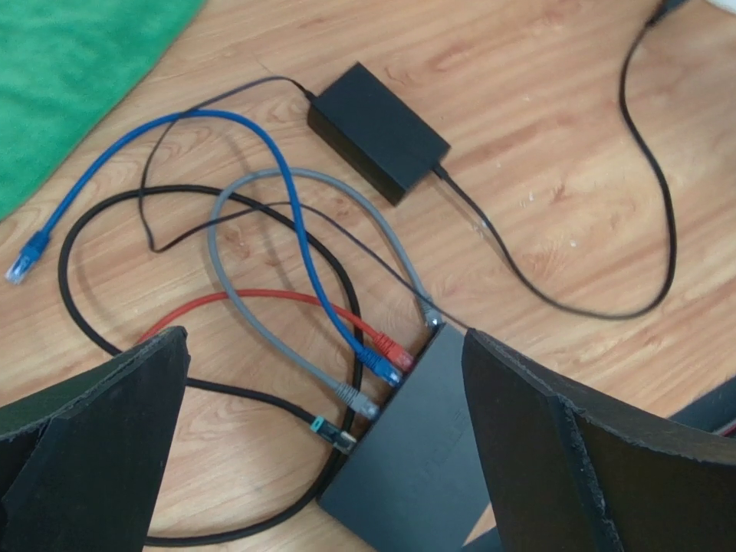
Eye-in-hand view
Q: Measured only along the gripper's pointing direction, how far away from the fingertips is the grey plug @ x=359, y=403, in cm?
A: 8.1 centimetres.
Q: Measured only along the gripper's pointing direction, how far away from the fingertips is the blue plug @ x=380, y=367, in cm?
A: 10.2 centimetres.
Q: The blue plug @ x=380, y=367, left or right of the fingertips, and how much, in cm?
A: Right 3.9 centimetres.
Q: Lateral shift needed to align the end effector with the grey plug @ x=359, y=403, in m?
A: Right 0.023 metres.
